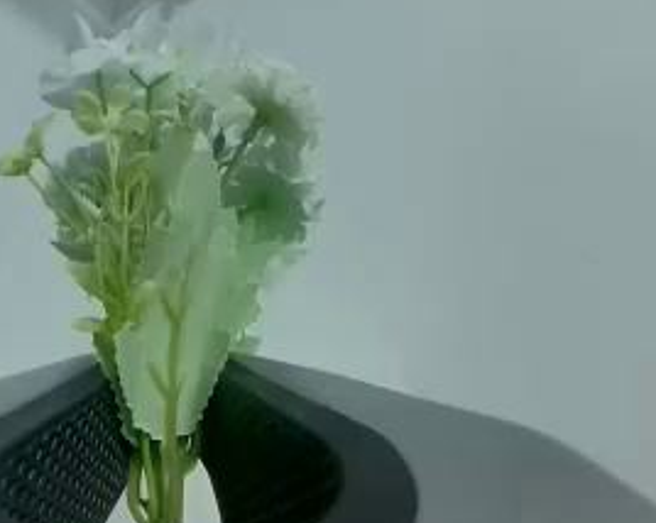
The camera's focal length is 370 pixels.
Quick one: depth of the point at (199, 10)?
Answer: About 854 millimeters
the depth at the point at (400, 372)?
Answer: About 892 millimeters
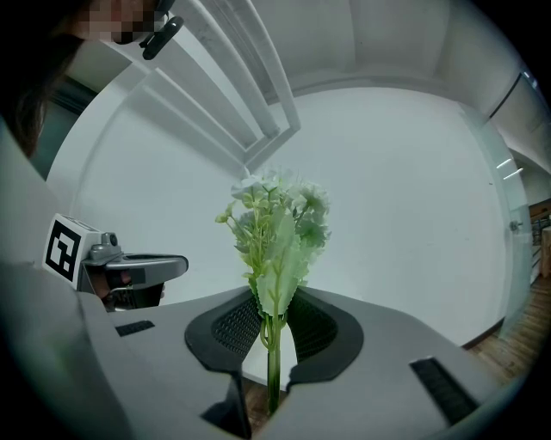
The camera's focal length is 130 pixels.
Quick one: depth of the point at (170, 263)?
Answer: About 139 millimeters
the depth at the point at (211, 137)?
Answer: About 755 millimeters
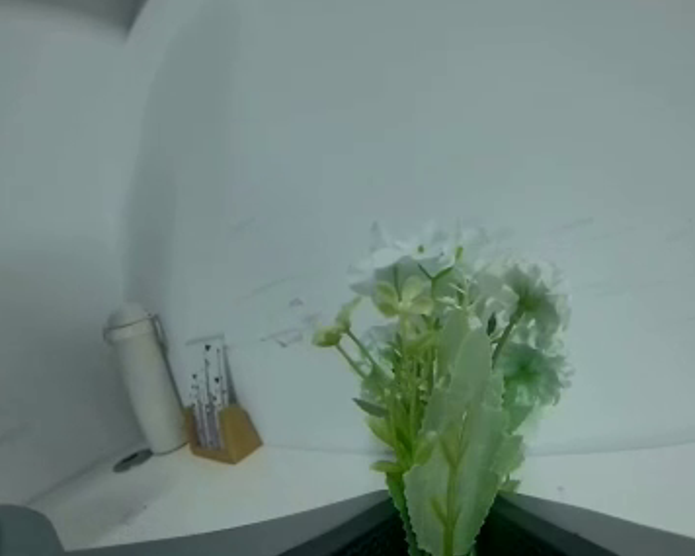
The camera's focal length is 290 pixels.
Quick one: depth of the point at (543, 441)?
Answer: About 168 millimeters
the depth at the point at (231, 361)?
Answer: About 344 millimeters
